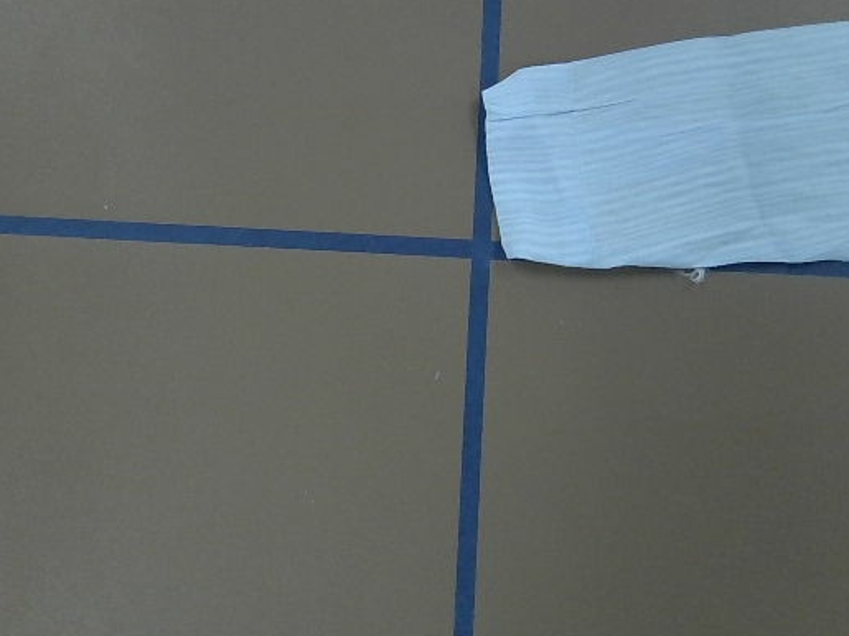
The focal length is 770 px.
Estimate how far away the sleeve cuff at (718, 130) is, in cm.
41.4
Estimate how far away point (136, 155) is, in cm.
41.0
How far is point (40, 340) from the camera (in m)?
0.402
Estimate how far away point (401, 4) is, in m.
0.416
